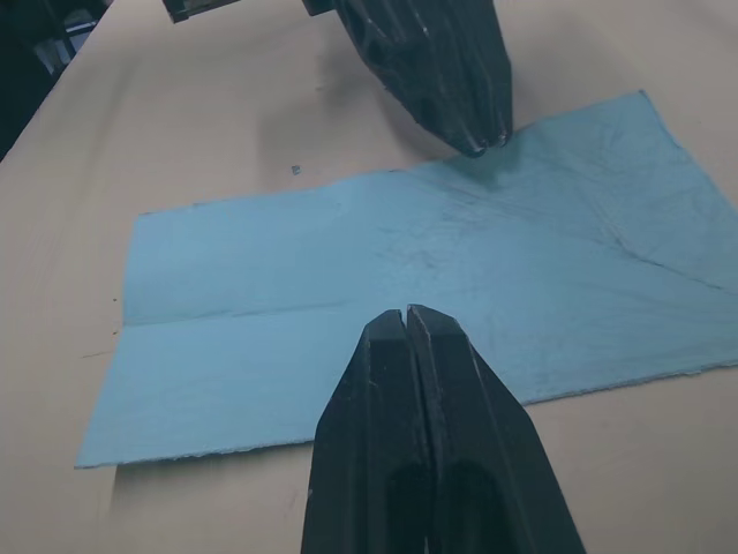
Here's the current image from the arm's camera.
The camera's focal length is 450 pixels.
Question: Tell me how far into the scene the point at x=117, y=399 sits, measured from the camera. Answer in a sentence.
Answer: The photo places the point at x=117, y=399 at a depth of 10.4 cm.

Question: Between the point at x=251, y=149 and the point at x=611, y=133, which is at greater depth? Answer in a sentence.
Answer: Of the point at x=251, y=149 and the point at x=611, y=133, the more remote from the camera is the point at x=251, y=149.

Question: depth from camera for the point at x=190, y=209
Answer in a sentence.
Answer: The z-distance from the camera to the point at x=190, y=209 is 14.7 cm.

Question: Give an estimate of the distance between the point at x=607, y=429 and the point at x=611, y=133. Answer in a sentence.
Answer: The distance of the point at x=607, y=429 from the point at x=611, y=133 is about 8.6 cm.

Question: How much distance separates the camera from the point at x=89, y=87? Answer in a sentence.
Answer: The estimated depth of the point at x=89, y=87 from the camera is 22.9 cm.

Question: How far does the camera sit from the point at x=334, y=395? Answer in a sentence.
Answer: By my estimate, the point at x=334, y=395 is 7.2 cm from the camera.

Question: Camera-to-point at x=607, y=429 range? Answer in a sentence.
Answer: The photo places the point at x=607, y=429 at a depth of 8.7 cm.

